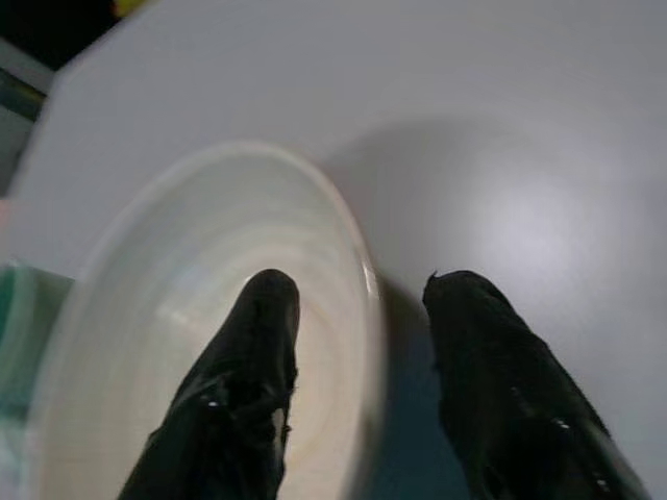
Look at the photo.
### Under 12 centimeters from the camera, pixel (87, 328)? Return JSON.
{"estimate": false}

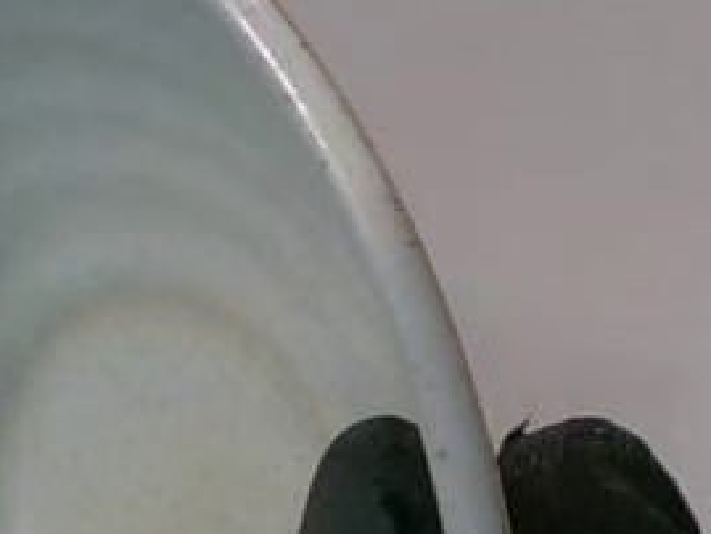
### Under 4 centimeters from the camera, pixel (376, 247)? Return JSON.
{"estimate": false}

